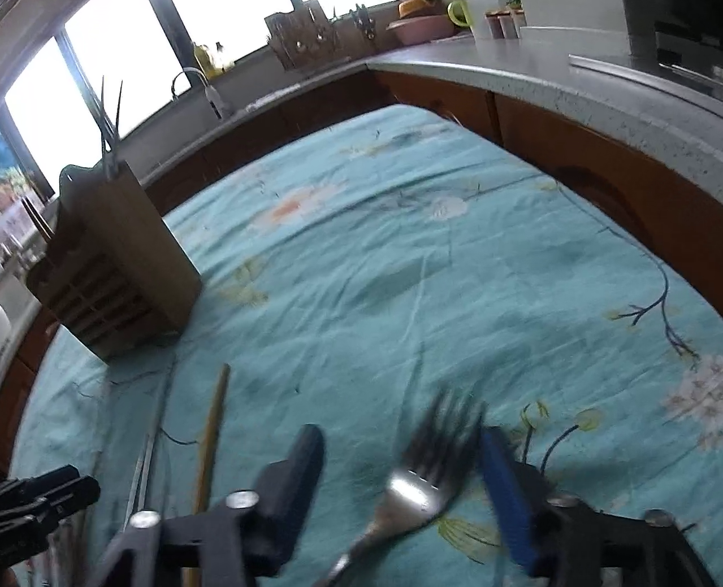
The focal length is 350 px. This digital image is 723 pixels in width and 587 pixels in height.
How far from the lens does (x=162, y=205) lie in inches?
53.29

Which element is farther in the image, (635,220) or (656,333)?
(635,220)

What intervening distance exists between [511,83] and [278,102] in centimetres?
109.9

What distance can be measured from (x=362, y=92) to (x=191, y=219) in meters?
1.063

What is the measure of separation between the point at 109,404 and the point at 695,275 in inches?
17.84

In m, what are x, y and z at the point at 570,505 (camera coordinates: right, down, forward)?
(0.048, 0.048, 0.059)

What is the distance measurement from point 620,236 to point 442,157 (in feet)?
0.566

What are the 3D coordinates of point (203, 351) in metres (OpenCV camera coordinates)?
(-0.104, 0.035, 0.210)

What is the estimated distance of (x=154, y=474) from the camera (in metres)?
0.153

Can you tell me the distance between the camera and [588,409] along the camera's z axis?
0.313 feet

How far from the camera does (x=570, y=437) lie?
0.092 m

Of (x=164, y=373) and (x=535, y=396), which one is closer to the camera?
(x=535, y=396)

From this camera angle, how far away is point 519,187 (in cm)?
20.8

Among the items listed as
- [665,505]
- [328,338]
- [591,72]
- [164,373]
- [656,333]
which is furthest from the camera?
[591,72]

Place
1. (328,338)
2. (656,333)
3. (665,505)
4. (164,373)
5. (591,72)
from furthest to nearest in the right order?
(591,72) → (164,373) → (328,338) → (656,333) → (665,505)

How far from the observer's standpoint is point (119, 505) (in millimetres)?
145

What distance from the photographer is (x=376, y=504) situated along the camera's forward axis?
0.103m

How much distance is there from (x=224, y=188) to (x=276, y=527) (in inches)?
19.25

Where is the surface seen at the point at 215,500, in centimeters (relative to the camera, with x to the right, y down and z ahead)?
(-7.0, 9.1, 12.9)

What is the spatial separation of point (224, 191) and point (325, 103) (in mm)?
975

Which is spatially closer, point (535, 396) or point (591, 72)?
point (535, 396)

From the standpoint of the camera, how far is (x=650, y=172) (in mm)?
170

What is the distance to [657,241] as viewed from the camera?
19.4cm
